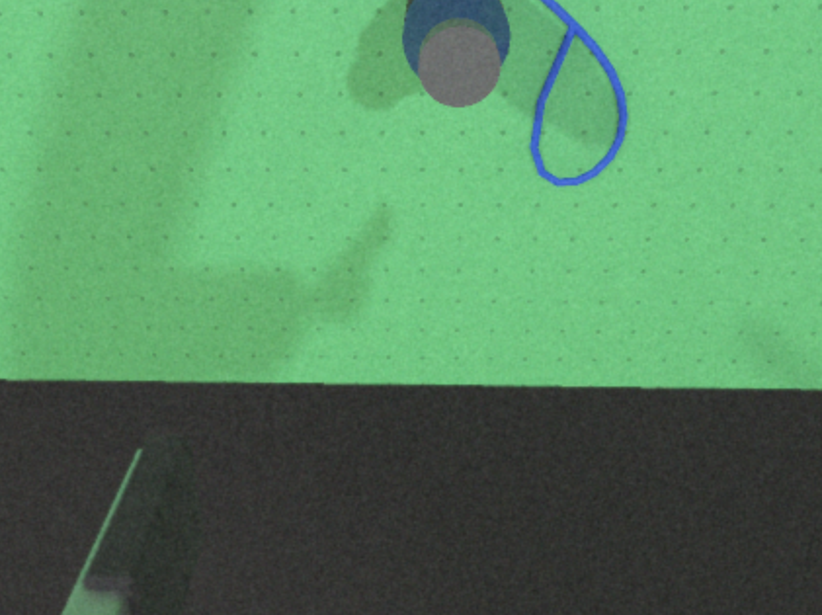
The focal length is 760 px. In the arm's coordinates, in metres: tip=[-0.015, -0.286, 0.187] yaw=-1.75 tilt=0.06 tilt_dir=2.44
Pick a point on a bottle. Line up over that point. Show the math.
Bottle: at (455, 24)
Where the gripper would land: (483, 69)
Error right in the picture ≈ -0.011 m
Error up in the picture ≈ 0.015 m
Picture right, in the arm's axes = (cos(yaw), sin(yaw)) = (cos(-1.75), sin(-1.75)) = (-0.178, -0.984)
Picture up, in the arm's axes = (-sin(yaw), cos(yaw)) = (0.984, -0.178)
Move = error right · picture right + error up · picture up = -0.011 · (-0.178, -0.984) + 0.015 · (0.984, -0.178) = (0.017, 0.008) m
Goal = tip + move = (-0.015, -0.286) + (0.017, 0.008) = (0.002, -0.278) m
Distance to move = √(0.017² + 0.008²) = 0.019 m
Lined up before moving (within 0.02 m)? 0.019 < 0.02, so yes
